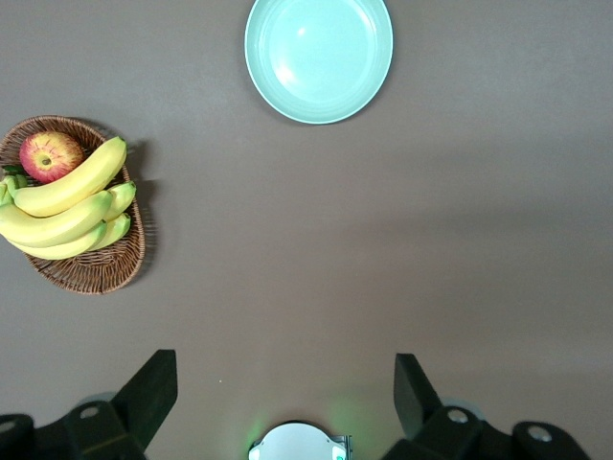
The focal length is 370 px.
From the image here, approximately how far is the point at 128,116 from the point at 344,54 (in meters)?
0.33

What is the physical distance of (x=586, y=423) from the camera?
697 mm

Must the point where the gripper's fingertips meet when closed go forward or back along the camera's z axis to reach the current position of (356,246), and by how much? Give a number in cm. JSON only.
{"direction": "forward", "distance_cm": 43.7}

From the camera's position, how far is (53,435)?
0.330 ft

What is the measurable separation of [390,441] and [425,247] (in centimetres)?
40.3

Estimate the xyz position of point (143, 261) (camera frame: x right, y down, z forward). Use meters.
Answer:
(-0.277, 0.045, 0.616)

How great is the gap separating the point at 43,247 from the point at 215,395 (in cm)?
39.1

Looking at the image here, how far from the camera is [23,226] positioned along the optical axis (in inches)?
19.59

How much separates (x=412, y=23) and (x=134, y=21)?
383 millimetres

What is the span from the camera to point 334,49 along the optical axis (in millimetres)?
512

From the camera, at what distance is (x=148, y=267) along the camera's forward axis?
2.033 feet

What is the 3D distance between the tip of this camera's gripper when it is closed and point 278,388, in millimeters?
573

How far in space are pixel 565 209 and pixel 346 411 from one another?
517 millimetres

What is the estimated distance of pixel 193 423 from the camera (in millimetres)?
718

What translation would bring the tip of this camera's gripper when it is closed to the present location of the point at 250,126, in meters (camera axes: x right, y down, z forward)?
(-0.077, -0.222, 0.384)

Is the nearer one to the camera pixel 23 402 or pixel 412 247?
pixel 412 247

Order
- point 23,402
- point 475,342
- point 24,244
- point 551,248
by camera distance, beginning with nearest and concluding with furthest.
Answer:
1. point 24,244
2. point 551,248
3. point 475,342
4. point 23,402

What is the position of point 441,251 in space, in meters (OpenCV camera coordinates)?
(0.213, 0.028, 0.601)

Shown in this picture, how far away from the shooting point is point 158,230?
59.9 cm

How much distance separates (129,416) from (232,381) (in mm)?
619

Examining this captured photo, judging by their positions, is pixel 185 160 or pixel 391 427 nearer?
pixel 185 160

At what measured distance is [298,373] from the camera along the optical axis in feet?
2.22

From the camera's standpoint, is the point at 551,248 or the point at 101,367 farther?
the point at 101,367

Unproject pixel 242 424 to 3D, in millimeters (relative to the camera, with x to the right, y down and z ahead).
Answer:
(-129, 368, 716)

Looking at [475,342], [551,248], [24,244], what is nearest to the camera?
[24,244]

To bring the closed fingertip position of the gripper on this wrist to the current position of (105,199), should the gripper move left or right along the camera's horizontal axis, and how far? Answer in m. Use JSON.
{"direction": "left", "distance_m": 0.269}

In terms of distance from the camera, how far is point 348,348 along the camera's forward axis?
659 millimetres
